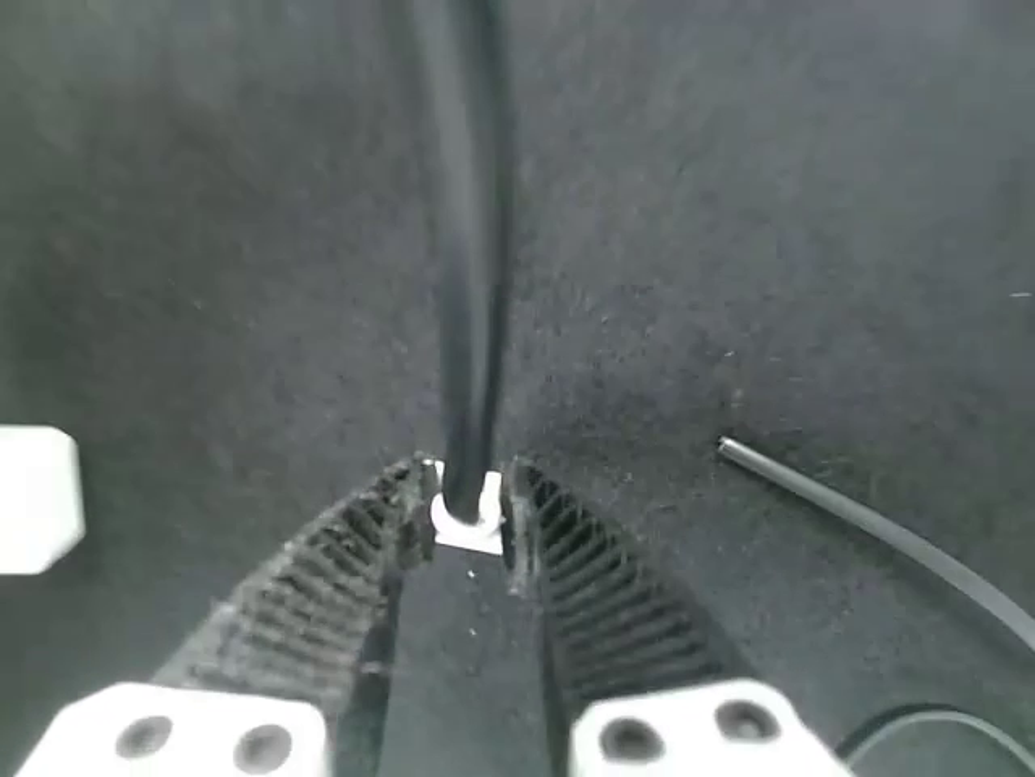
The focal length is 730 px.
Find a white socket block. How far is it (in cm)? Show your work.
Pixel: (31, 499)
Opposite edges: (42, 426), (42, 572)
Size in the image = 572 - 426 = 146 px
Real size ~ 3.4 cm
Distance = focal length * real size / size in the image = 730 * 3.4 / 146 = 17.0 cm
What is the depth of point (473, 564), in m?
0.178
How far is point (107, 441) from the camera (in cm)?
17.3
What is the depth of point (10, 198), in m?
0.163
